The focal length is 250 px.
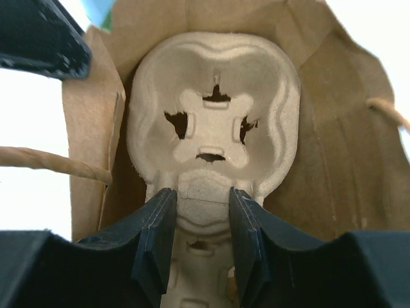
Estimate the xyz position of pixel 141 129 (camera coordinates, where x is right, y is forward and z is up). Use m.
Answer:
(-0.035, 0.141, 0.013)

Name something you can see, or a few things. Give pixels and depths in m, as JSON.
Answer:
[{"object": "pulp cup carrier", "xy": [214, 122], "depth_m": 0.166}]

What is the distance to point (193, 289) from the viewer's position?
0.455 feet

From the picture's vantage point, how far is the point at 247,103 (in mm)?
166

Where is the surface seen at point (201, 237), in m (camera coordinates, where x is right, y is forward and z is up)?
(-0.001, 0.141, -0.047)

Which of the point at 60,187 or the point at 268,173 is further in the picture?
the point at 60,187

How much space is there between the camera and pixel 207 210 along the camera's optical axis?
0.463ft

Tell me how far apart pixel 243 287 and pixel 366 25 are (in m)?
0.43

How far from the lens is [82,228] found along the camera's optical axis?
0.11 meters

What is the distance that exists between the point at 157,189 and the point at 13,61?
0.09 m

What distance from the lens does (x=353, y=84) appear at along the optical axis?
12.7cm

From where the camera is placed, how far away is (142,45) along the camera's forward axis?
13.3cm

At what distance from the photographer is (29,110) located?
348 millimetres

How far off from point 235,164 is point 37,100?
12.81 inches

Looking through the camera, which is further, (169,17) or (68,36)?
(169,17)

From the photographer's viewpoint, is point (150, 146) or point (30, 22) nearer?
point (30, 22)

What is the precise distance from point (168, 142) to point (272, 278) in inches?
4.48

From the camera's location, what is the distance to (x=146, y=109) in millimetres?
141
